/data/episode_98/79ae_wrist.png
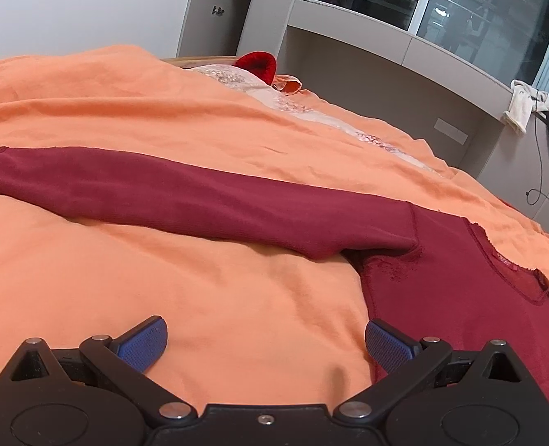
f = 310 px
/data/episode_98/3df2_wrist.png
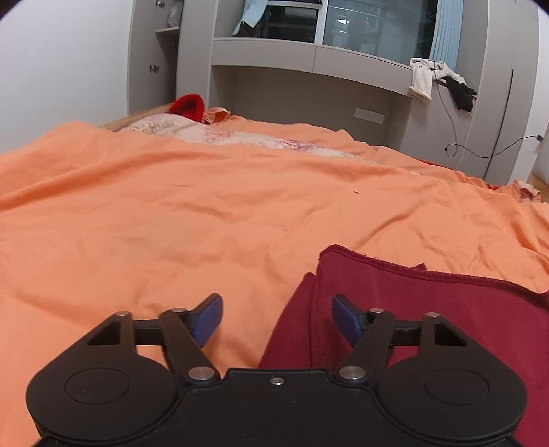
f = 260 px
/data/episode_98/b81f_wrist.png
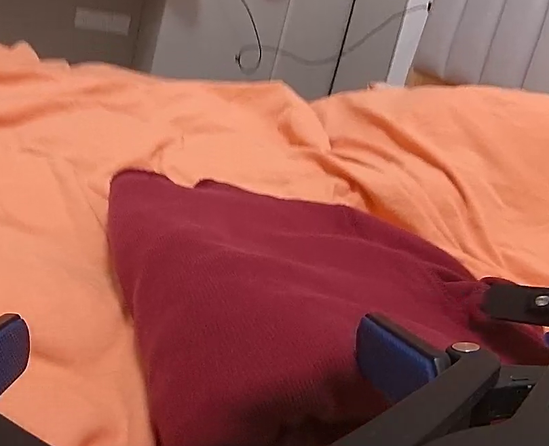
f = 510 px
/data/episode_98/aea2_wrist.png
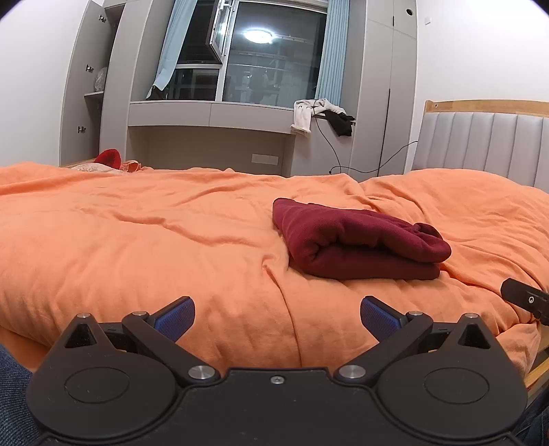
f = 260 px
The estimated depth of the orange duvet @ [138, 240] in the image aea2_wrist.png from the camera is 0.259 meters.
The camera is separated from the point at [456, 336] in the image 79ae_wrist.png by 0.217 meters.
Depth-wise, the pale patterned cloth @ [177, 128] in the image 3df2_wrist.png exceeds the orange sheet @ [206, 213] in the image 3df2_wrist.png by 0.414 meters.
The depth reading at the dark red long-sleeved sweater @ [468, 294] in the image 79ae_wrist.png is 0.270 meters.
